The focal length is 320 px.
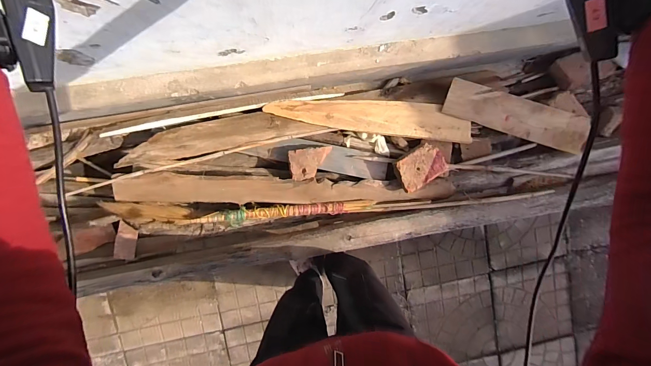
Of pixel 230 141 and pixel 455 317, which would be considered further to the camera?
pixel 455 317

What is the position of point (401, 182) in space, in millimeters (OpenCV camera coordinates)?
(248, -3, 1046)

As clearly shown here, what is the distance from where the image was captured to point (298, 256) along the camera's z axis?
101.7 centimetres

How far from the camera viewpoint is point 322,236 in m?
1.030

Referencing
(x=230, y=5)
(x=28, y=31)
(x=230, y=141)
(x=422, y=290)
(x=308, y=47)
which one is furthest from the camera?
(x=422, y=290)

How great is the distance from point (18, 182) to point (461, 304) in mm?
1551

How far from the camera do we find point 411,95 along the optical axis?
3.654 feet

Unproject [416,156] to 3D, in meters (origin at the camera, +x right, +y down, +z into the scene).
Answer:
(0.295, -0.086, 1.037)

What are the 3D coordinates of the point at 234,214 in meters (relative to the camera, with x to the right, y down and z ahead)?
(-0.297, 0.102, 1.041)

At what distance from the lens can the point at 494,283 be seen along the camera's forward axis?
144.5 centimetres

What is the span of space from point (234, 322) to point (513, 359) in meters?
1.271

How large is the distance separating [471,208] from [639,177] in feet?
2.886

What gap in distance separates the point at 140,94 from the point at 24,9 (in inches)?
28.84

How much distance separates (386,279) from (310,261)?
35.5 cm

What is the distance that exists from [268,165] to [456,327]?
1095mm

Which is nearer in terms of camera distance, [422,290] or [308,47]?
[308,47]

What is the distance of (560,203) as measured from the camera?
109.5cm

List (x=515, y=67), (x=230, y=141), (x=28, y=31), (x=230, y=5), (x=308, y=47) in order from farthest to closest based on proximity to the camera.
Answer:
(x=515, y=67) → (x=230, y=141) → (x=308, y=47) → (x=230, y=5) → (x=28, y=31)

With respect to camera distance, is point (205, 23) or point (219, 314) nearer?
point (205, 23)

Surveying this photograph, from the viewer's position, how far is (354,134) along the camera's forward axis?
42.93 inches

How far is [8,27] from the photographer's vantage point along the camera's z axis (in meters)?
0.222

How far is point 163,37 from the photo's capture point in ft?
2.222

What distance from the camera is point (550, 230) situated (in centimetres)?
142.9
